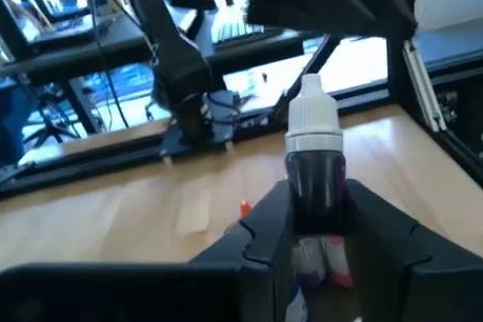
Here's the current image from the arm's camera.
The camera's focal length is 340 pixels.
[request] Compared to 0.033m, is the white cap at pixel (316, 133) wider? Return a boolean.
[reply] False
[request] How far does the white cap at pixel (316, 133) lie from the point of view of this shot? Tell me briefly.
[reply] Maybe 0.100m.
